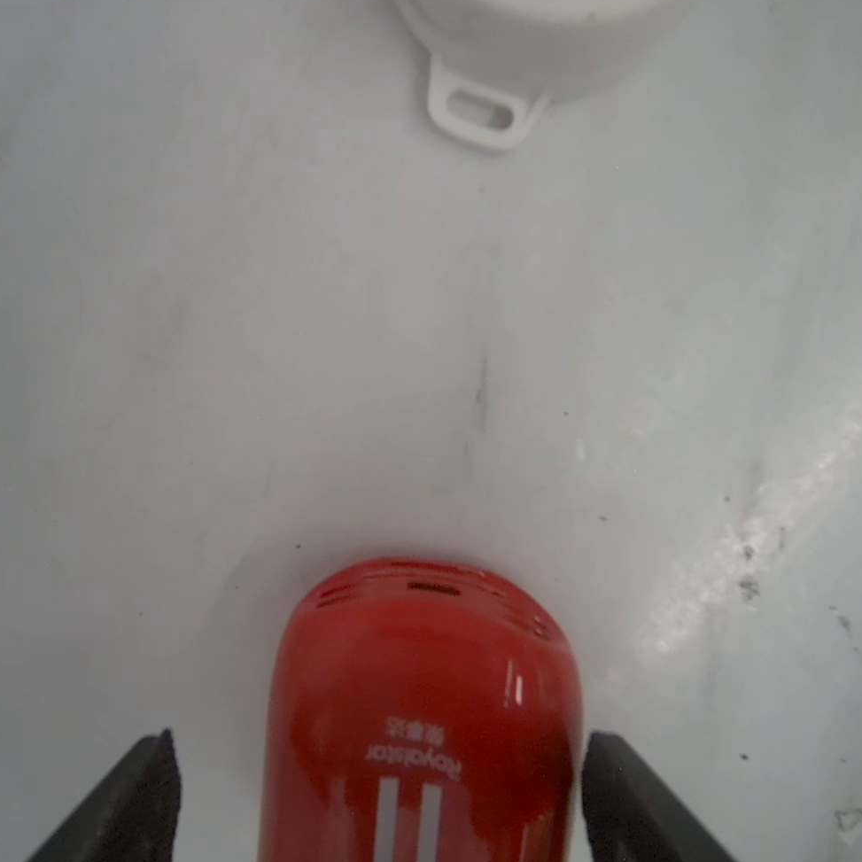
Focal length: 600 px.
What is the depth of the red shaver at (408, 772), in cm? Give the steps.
Actual span ≈ 4.9 cm
Edges: (265, 763), (571, 784)
Apparent span = √((571 - 265)² + (784 - 763)²) = 307 px
Depth = focal length · actual span / apparent span = 600 · 4.9 / 307 = 9.6 cm
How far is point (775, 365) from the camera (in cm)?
10.5
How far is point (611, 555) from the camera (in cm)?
11.5
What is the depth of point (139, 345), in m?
0.120
